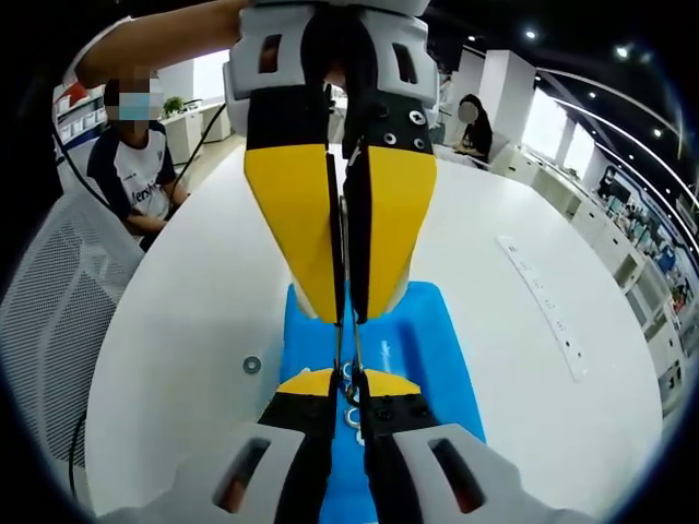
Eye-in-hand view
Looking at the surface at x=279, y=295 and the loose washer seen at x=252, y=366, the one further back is the surface at x=279, y=295.
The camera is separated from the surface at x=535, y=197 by 67.0 centimeters.
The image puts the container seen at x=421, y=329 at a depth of 19.5 centimeters.
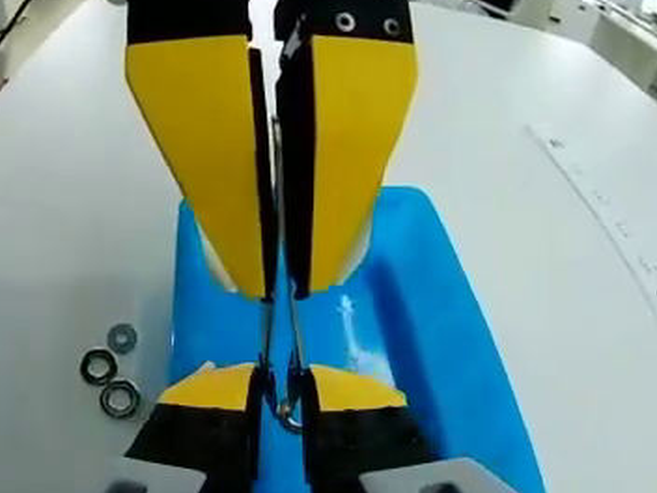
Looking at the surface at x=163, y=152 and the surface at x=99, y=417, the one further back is the surface at x=99, y=417.
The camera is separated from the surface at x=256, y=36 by 42.3 centimeters.
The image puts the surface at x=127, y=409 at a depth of 15.1 centimeters.
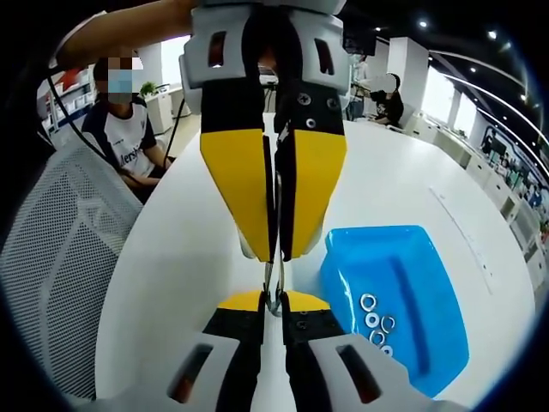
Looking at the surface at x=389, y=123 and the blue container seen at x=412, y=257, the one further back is the surface at x=389, y=123.
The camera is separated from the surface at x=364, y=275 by 16.5 centimeters.
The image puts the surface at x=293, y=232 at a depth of 6.4 centimeters.
